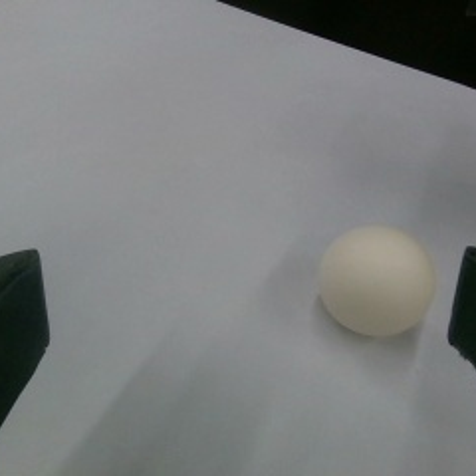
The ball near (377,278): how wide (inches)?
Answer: about 1.6 inches
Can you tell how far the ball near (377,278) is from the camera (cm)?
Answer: about 14.4 centimeters
